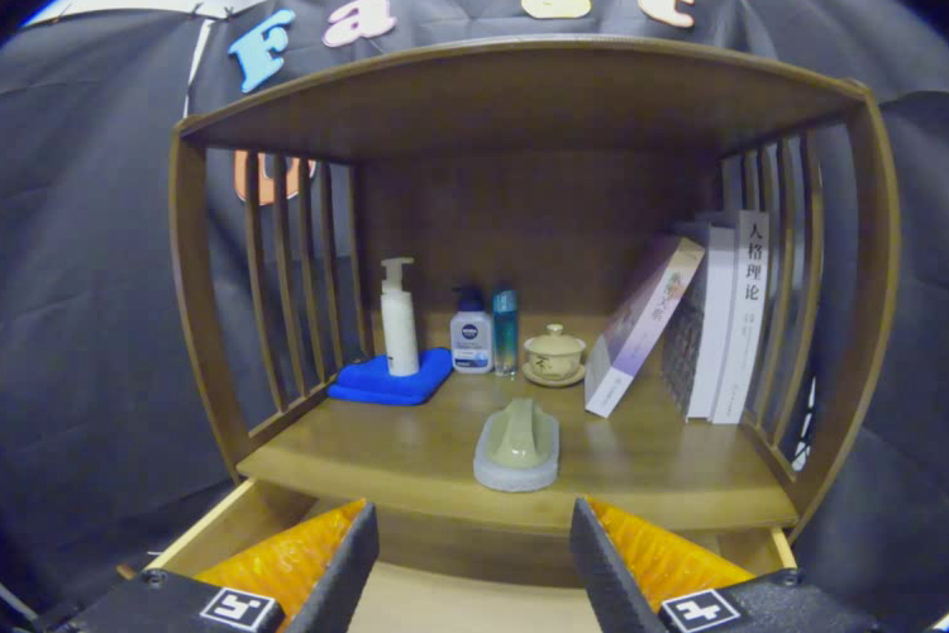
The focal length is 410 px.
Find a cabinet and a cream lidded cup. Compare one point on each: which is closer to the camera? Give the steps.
Cabinet: at (535, 100), depth ≈ 29.6 cm
Cream lidded cup: at (554, 356), depth ≈ 51.4 cm
Comparison: 29.6 < 51.4
Closer to the camera: cabinet
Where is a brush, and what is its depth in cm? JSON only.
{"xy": [518, 448], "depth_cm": 32.4}
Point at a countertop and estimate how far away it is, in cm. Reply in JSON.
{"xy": [675, 480], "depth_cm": 31.6}
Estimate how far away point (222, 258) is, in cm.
95.4
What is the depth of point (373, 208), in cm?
57.2
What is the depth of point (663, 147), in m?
0.430
